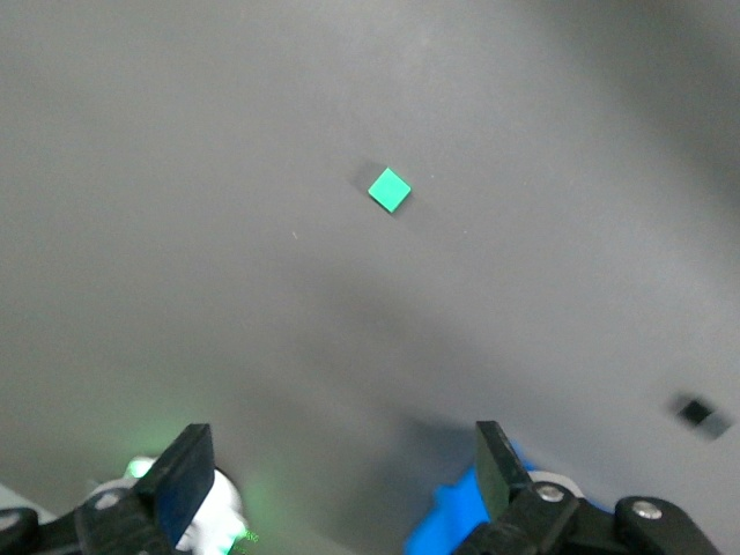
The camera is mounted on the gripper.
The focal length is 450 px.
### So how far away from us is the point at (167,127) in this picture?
540 mm.

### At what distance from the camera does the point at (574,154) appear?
521 mm.

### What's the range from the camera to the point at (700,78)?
490 mm.

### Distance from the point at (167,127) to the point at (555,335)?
555 mm.

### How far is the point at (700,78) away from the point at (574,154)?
150 mm.

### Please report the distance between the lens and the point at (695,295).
558 mm.

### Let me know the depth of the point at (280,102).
524 mm.

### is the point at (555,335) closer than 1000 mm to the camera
Yes.

